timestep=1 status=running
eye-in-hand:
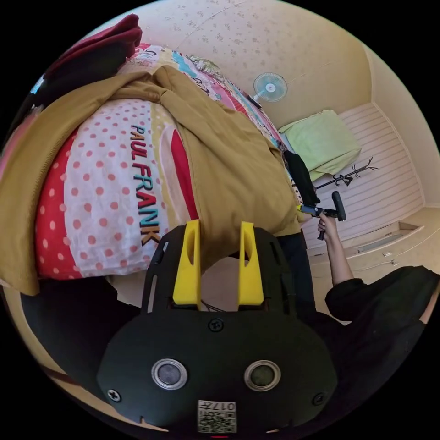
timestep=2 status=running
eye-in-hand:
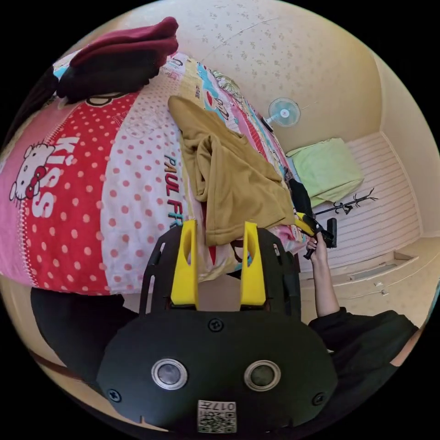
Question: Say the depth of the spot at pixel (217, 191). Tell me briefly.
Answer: Roughly 18.7 centimeters.

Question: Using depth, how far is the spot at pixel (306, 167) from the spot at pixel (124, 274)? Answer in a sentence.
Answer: I get 242.1 centimeters.

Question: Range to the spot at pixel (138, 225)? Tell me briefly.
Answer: Estimated at 12.5 centimeters.

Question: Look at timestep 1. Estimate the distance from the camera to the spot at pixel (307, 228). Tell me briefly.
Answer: Depth: 224.7 centimeters.

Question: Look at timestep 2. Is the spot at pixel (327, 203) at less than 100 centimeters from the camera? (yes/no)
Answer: no

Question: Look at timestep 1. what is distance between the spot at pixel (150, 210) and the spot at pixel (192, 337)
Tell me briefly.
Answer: Straight line: 12.8 centimeters.

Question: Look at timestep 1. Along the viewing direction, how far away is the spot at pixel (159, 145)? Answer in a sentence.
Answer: The spot at pixel (159, 145) sits about 15.3 centimeters away.

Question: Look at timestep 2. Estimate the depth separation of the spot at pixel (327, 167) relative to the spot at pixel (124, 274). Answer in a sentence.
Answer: That's about 144.3 centimeters.

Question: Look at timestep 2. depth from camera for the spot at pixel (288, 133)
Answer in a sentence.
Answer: That's 156.6 centimeters.

